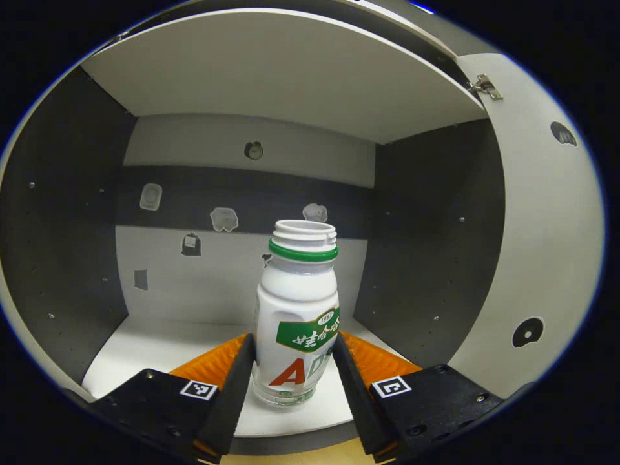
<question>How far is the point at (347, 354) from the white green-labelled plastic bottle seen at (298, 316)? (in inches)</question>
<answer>1.8</answer>
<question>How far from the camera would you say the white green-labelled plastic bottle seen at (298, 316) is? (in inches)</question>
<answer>3.6</answer>
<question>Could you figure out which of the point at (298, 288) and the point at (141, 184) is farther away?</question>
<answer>point at (141, 184)</answer>
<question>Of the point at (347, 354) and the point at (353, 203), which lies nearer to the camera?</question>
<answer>point at (347, 354)</answer>
